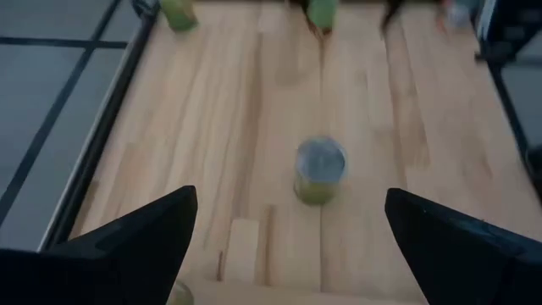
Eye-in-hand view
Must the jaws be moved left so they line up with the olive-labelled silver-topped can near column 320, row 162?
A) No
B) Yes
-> A
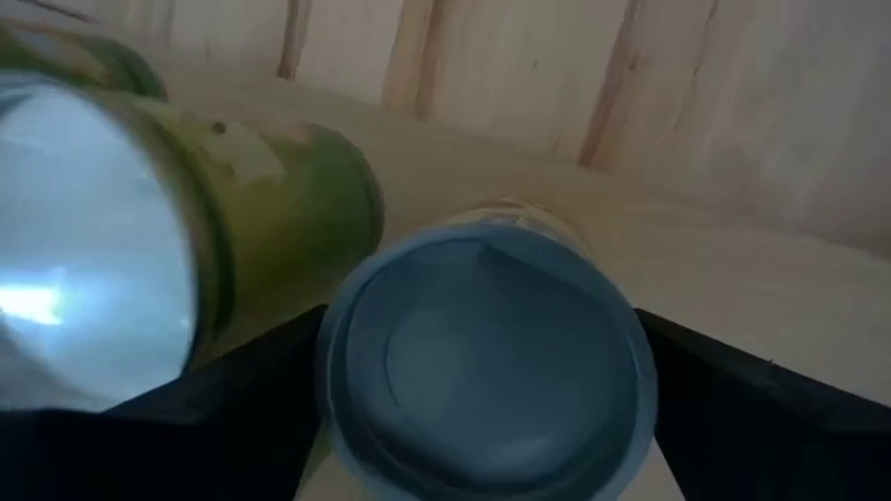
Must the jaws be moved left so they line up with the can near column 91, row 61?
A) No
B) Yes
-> B
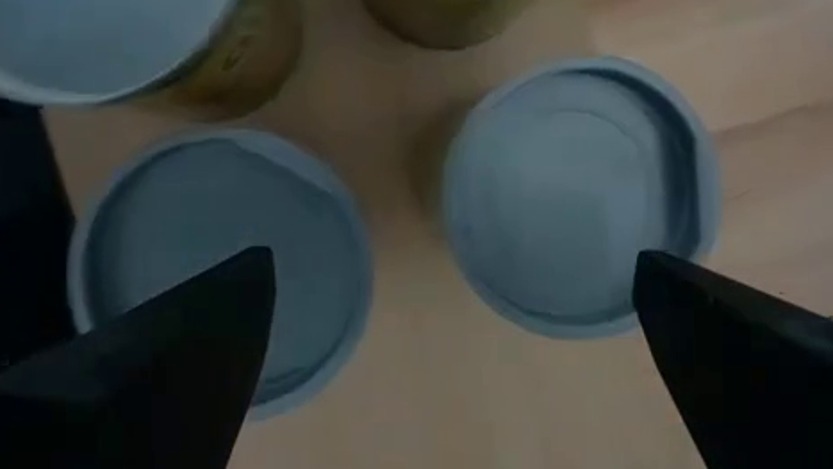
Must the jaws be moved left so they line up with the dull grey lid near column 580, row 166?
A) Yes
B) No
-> B
